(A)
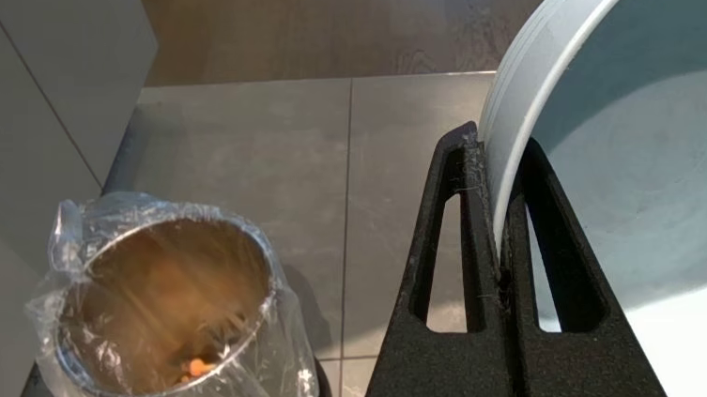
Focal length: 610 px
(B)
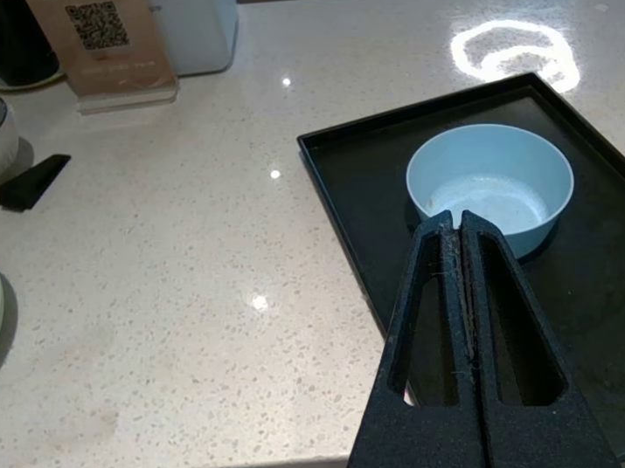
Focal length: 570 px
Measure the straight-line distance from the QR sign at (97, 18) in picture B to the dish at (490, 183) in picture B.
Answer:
approx. 0.400 m
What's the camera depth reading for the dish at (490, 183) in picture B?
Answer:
approx. 0.455 m
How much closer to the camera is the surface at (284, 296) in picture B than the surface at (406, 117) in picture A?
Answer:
0.727 m
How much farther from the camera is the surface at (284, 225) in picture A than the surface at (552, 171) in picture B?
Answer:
0.605 m
